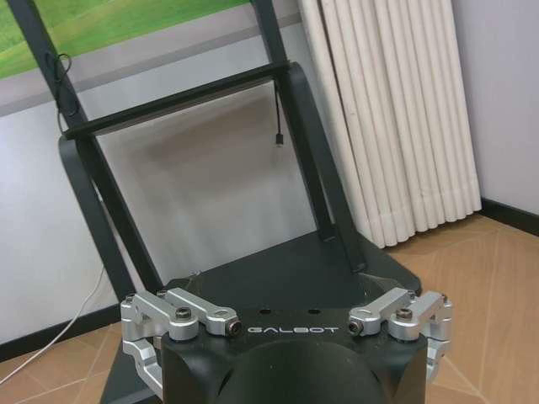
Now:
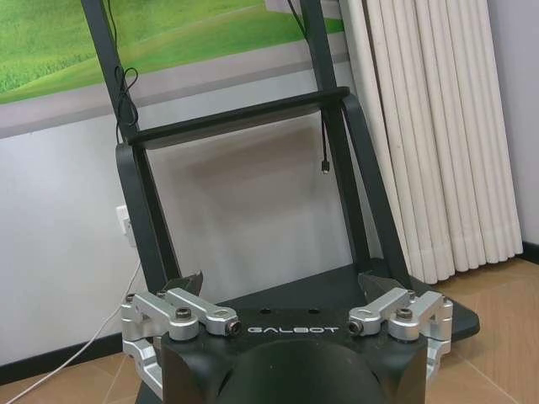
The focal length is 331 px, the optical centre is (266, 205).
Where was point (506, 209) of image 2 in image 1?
[464, 169]
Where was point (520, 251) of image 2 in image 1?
[479, 208]
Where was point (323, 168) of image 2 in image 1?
[278, 142]
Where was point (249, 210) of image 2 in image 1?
[212, 186]
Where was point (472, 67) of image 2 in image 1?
[428, 23]
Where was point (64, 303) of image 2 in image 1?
[42, 287]
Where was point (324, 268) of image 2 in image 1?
[291, 236]
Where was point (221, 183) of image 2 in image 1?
[180, 161]
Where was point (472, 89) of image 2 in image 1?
[429, 47]
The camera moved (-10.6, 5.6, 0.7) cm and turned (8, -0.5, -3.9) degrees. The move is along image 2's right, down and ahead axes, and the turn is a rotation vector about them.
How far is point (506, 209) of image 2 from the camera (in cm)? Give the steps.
In image 1: (464, 169)
Lens distortion: small
Without the rotation = (464, 169) rotated by (-8, 0.5, 3.9) degrees = (468, 229)
Parallax in x = 468 - 506 = -38 px
Pixels from centre = 468 - 266 = 202 px
Depth = (focal length * move right - pixels from centre * move ahead) / parallax = (331 * (-10.6) - 202 * 0.7) / (-38) = (-3508.6 - 141.4) / (-38) = -3650 / (-38) = 96.1 cm
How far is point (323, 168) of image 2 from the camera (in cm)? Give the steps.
In image 1: (278, 142)
Lens distortion: small
Without the rotation = (278, 142) rotated by (-8, 0.5, 3.9) degrees = (283, 190)
Parallax in x = 283 - 323 = -40 px
Pixels from centre = 283 - 266 = 17 px
Depth = (focal length * move right - pixels from centre * move ahead) / parallax = (331 * (-10.6) - 17 * 0.7) / (-40) = (-3508.6 - 11.9) / (-40) = -3520.5 / (-40) = 88.0 cm
